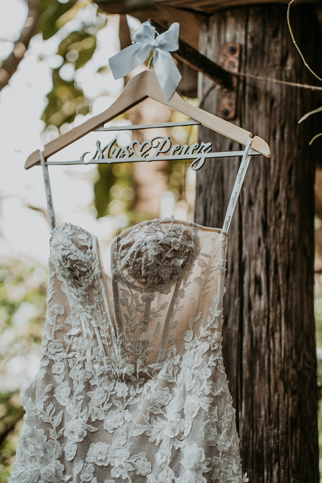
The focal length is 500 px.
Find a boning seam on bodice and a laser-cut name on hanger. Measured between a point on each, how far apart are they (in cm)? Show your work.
Boning seam on bodice: at (105, 299), depth ≈ 87.8 cm
Laser-cut name on hanger: at (149, 155), depth ≈ 88.2 cm
Difference in the image plane ≈ 26.5 cm
Depth difference = 88.2 − 87.8 = 0.4 cm
Distance = √(difference in the image plane² + depth difference²) = √(26.5² + 0.4²) = 26.5 cm
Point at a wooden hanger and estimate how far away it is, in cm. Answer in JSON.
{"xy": [132, 99], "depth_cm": 93.0}
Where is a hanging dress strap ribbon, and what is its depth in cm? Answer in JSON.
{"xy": [237, 186], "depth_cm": 84.2}
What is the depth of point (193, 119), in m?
0.874
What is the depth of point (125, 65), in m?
0.937
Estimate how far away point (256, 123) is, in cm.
114.1
